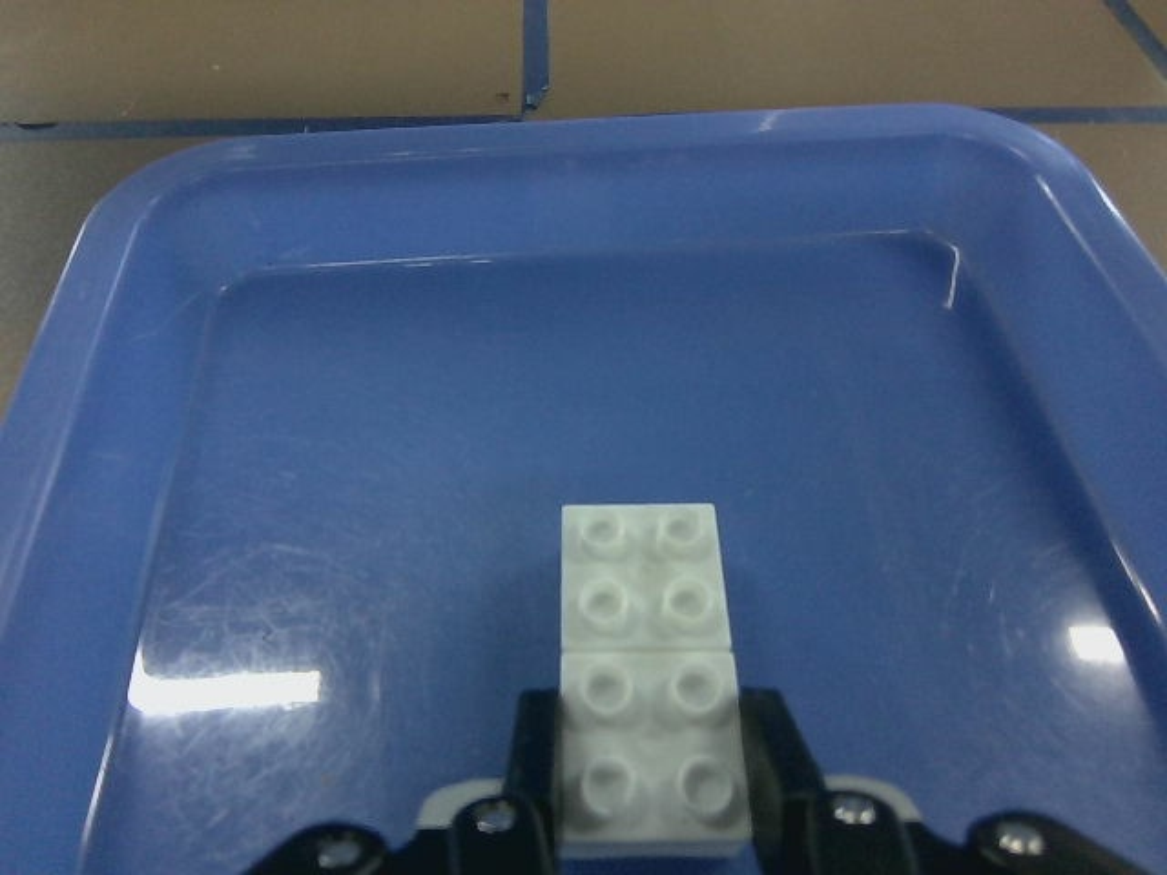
> How wide does the hand have to open to take the block at column 642, row 564? Reply in plain English.
Just about 3.1 cm.
> How far off is the block at column 642, row 564 from whoever took this picture? Reply in plain English.
Approximately 16.5 cm.
